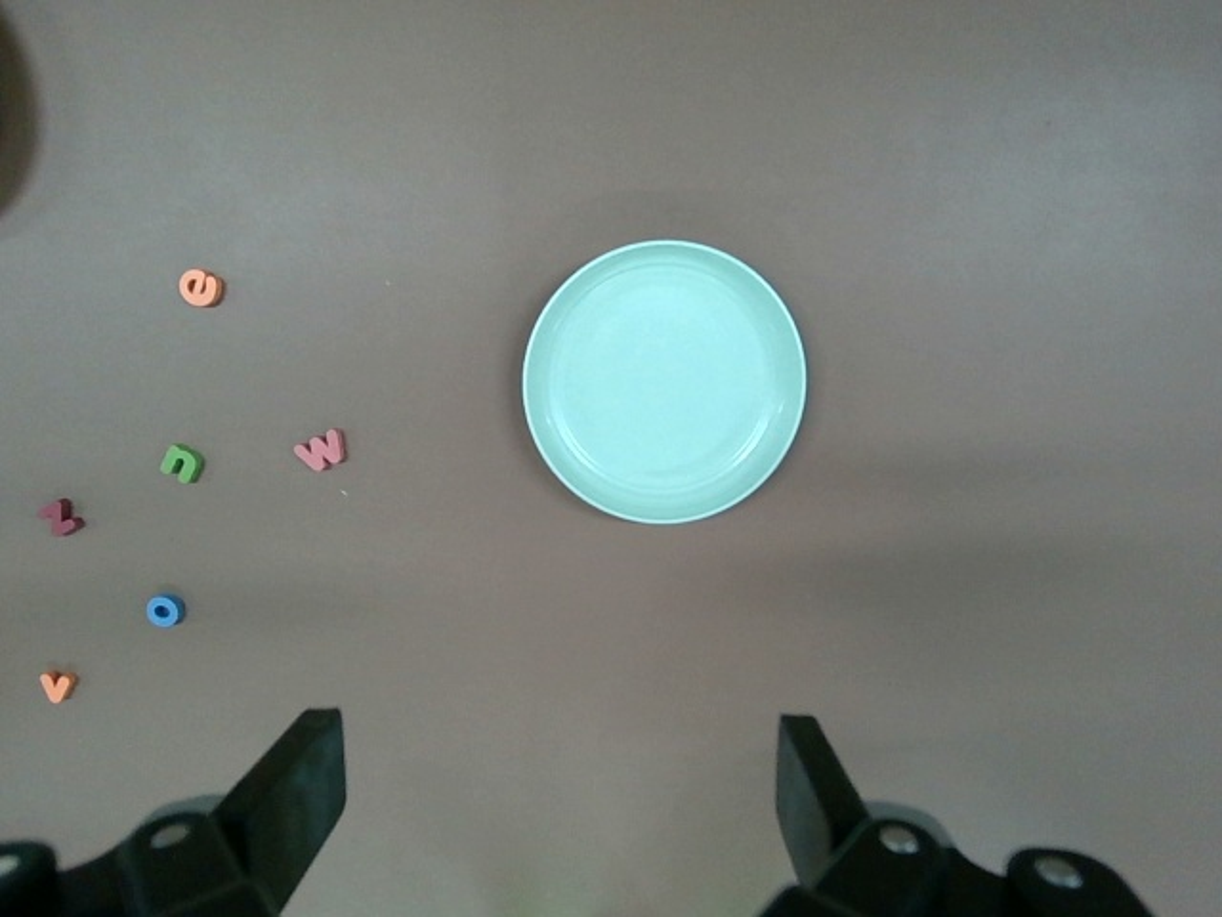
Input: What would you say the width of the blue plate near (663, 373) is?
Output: 19.8 cm.
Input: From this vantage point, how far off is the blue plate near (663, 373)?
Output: 53.5 cm.
